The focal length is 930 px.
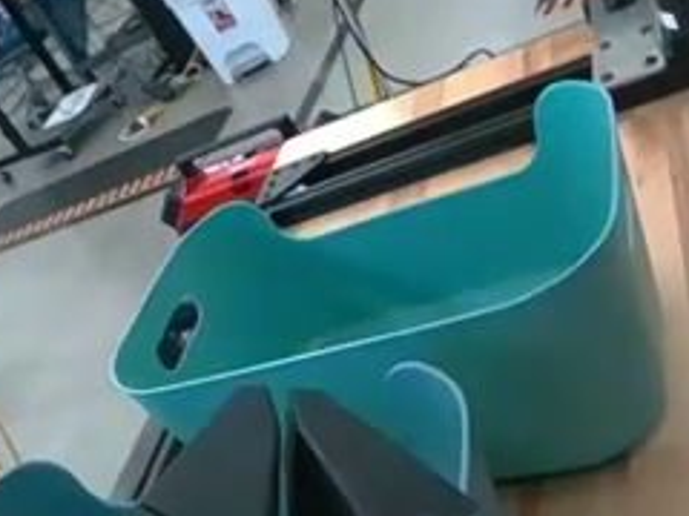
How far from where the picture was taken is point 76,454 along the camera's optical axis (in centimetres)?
237.1

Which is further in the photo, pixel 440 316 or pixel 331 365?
pixel 440 316

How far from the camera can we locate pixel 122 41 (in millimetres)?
5016

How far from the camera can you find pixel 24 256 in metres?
3.745

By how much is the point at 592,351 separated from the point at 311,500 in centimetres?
33.9

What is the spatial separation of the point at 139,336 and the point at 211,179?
1742 millimetres

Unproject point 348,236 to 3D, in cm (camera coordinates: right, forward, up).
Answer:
(0.0, 59.9, 1.4)

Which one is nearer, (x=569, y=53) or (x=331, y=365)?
(x=331, y=365)

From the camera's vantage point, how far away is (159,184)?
11.867ft

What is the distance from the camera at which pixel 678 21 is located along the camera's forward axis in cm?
68.2

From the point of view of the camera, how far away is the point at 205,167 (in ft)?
7.575

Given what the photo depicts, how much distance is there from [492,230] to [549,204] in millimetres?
37

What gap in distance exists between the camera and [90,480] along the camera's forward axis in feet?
7.408

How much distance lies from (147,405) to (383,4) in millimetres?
3760

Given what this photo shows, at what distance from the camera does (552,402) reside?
0.423m

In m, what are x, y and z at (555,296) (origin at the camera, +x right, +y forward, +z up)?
(0.081, 0.386, -0.015)

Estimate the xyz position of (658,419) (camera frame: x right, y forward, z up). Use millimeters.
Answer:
(142, 457, -75)

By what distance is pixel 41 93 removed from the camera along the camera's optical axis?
200.75 inches

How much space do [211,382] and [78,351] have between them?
252.4cm

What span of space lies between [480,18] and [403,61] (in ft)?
0.989

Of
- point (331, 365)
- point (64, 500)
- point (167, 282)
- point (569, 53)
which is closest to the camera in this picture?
point (331, 365)

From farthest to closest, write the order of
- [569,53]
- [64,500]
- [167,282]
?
1. [569,53]
2. [167,282]
3. [64,500]
